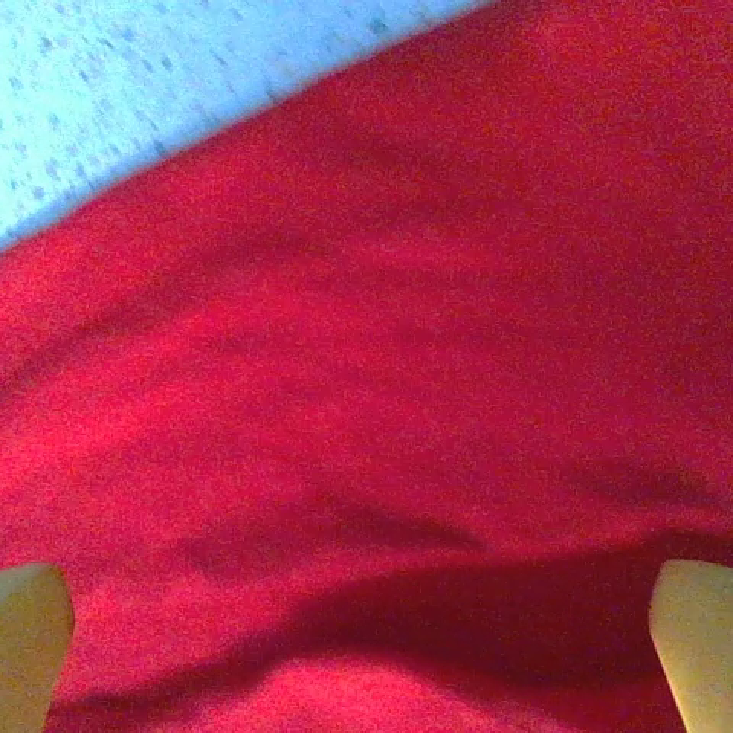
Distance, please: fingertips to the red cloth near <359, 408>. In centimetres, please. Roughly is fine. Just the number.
6
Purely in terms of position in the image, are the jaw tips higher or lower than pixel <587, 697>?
higher
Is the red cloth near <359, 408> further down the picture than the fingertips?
no
